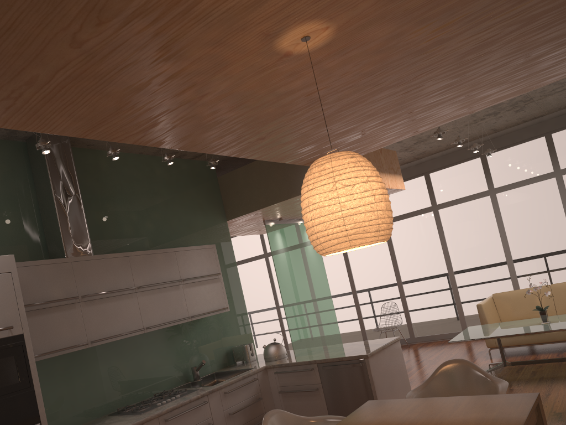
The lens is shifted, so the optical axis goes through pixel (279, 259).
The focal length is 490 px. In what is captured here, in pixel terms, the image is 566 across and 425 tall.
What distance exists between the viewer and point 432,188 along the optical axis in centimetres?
902

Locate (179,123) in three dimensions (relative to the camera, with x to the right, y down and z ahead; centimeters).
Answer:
(-62, -85, 303)

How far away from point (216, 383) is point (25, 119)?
11.8ft

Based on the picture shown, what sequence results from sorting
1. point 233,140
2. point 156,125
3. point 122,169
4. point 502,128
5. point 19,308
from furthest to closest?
point 502,128 → point 122,169 → point 233,140 → point 19,308 → point 156,125

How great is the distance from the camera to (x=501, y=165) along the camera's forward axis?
27.3 ft

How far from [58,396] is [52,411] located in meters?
0.12

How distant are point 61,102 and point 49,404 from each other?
103 inches

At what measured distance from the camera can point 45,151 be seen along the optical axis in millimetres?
3396

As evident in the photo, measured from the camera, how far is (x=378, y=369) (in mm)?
4516

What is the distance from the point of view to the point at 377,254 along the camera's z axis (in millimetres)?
9789

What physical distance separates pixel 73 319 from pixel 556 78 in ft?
14.1

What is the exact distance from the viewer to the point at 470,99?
3941 millimetres

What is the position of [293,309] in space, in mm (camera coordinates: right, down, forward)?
(204, 708, 6965)

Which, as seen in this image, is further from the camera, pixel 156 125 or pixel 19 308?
pixel 19 308

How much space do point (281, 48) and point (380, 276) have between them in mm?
7813

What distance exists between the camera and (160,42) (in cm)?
208

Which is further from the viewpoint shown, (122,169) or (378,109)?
(122,169)

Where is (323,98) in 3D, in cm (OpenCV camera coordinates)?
(29, -105, 317)

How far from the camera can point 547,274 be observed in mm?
8050

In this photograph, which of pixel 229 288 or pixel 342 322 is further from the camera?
pixel 342 322

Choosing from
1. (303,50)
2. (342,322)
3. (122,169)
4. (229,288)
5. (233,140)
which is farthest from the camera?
(342,322)

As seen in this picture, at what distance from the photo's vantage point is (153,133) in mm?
3104

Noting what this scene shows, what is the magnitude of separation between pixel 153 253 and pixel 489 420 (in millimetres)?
3296
